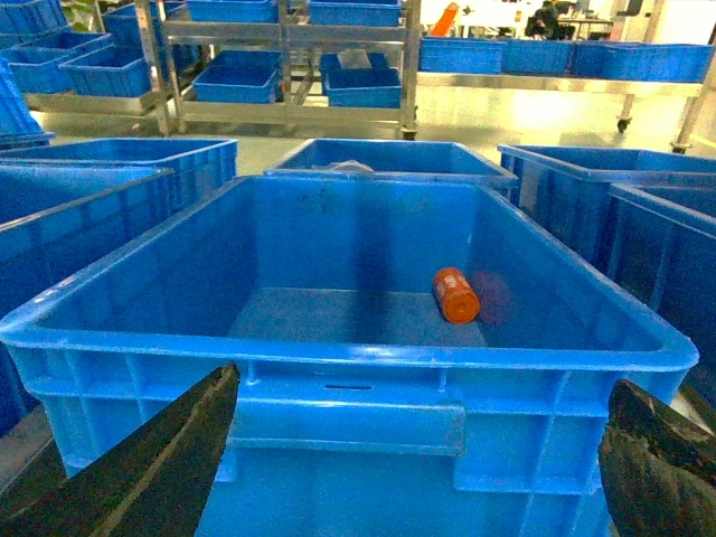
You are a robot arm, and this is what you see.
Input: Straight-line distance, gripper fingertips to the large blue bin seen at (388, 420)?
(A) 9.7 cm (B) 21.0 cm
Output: (A) 9.7 cm
